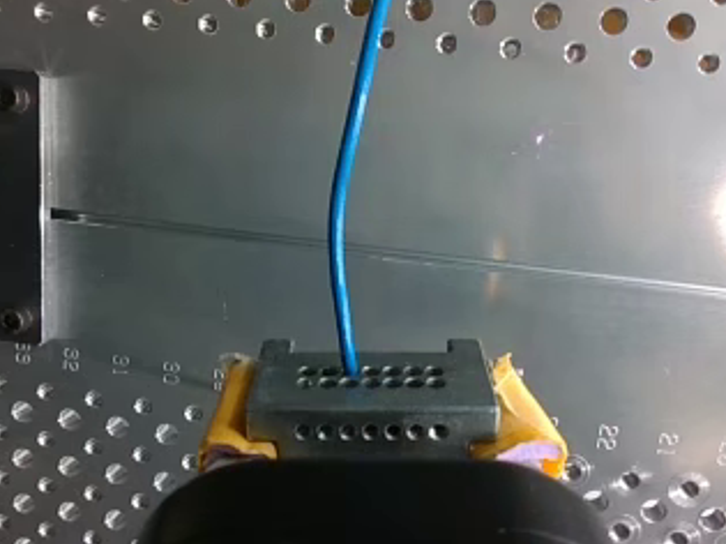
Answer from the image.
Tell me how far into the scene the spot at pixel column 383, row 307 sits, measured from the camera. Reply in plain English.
Looks like 0.244 m.
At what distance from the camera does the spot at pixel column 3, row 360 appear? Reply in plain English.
It's roughly 0.270 m from the lens.
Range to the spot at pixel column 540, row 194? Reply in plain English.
It's 0.230 m away.
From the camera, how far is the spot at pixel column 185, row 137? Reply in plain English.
0.244 m, roughly.
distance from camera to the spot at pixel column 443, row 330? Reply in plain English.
I'd say 0.243 m.
